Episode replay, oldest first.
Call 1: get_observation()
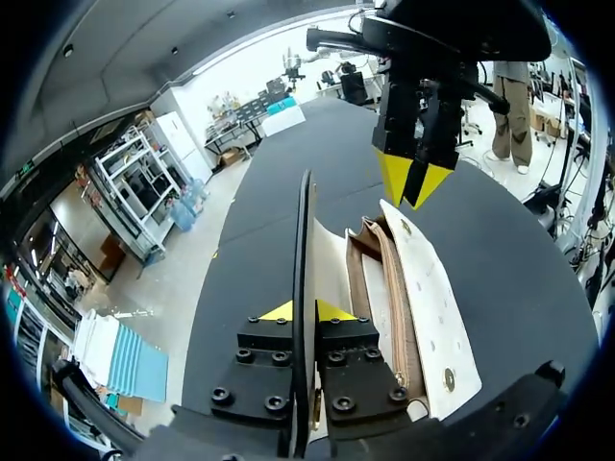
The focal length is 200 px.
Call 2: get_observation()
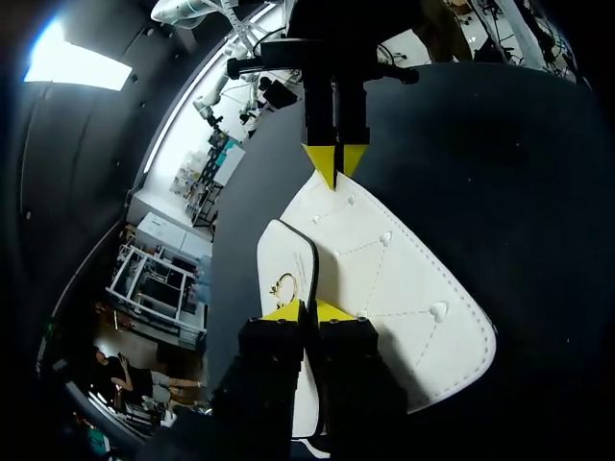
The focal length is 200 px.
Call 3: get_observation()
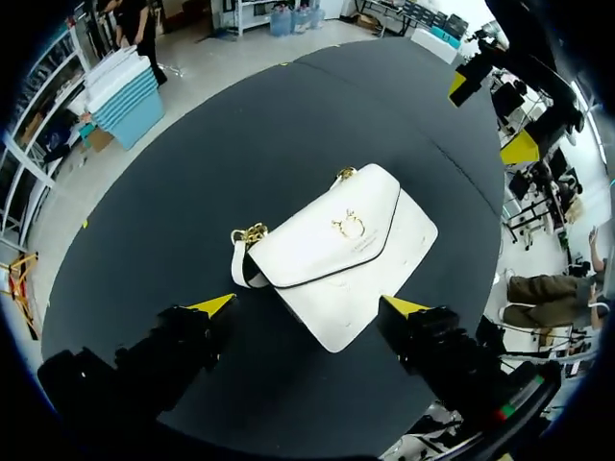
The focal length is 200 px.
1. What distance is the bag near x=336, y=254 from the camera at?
0.20 meters.
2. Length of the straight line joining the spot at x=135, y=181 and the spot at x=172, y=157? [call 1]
1.17 meters.
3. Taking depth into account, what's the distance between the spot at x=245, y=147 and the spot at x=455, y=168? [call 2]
1.71 meters.
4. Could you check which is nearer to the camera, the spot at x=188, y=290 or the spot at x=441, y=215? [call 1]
The spot at x=441, y=215.
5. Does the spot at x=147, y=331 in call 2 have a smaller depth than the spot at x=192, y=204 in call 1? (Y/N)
Y.
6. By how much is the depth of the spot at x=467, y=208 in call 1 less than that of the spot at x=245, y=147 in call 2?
1.29 meters.
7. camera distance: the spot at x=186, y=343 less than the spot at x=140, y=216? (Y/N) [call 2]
Y.
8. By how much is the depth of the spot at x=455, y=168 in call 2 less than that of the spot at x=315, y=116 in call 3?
0.21 meters.
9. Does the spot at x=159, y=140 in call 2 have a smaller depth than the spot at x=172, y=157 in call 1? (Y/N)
N.
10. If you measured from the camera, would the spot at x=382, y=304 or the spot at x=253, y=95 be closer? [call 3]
The spot at x=382, y=304.
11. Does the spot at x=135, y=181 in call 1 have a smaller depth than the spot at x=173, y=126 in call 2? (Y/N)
Y.
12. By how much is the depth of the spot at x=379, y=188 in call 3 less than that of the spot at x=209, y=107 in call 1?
4.04 meters.
